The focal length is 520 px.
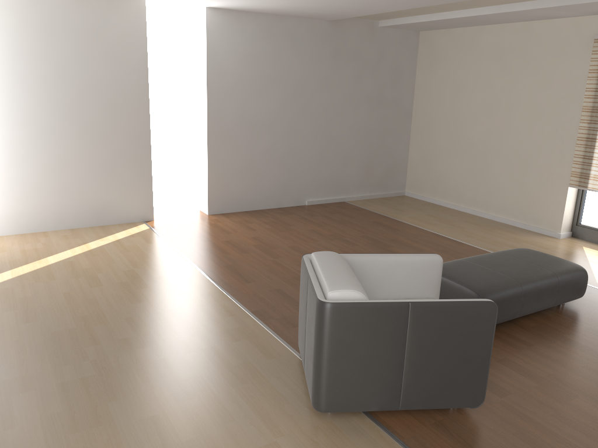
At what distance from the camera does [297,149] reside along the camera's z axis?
7160 mm

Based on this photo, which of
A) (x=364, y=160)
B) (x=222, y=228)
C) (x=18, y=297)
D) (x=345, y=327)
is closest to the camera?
(x=345, y=327)

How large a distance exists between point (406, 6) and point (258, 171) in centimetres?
274

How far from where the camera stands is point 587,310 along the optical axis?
4.16 meters

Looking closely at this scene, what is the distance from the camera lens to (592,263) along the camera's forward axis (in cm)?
533

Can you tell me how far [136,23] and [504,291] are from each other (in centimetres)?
468

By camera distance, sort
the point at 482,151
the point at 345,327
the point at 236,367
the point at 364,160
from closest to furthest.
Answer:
the point at 345,327 → the point at 236,367 → the point at 482,151 → the point at 364,160

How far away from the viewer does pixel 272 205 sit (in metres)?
7.17

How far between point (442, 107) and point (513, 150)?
136cm

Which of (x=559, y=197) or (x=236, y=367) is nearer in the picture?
(x=236, y=367)

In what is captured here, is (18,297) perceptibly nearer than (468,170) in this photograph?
Yes

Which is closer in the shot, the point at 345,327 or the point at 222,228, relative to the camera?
the point at 345,327

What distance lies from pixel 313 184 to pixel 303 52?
1.82m

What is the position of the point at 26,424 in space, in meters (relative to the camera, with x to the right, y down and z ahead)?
(-1.34, 0.99, 2.55)

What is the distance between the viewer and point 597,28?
559 centimetres

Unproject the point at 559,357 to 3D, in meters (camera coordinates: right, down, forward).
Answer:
(1.71, 0.87, 3.39)

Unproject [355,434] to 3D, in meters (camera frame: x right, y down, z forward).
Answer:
(0.28, 1.04, 2.56)

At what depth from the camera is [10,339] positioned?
11.0 ft

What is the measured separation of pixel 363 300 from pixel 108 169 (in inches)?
169

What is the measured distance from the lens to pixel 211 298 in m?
4.11

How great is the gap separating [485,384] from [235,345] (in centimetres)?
156

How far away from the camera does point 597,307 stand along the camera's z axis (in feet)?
13.8

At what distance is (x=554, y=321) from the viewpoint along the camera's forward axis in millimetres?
3934
